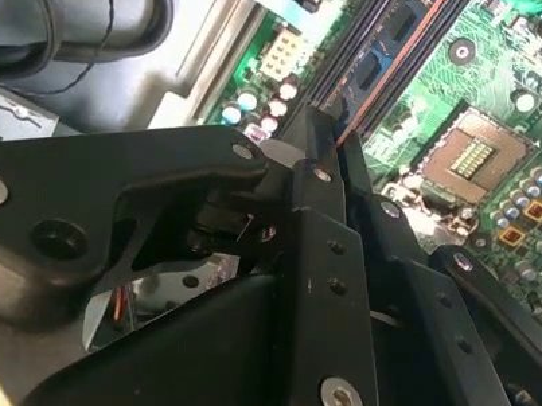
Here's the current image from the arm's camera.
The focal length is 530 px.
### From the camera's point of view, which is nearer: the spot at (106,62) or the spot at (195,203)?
the spot at (195,203)

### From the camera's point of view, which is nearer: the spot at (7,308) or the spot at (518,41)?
the spot at (7,308)

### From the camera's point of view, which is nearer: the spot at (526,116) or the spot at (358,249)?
the spot at (358,249)

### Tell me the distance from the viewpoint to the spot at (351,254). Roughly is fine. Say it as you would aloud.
nine centimetres

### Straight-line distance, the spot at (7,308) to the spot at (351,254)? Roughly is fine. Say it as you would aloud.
five centimetres

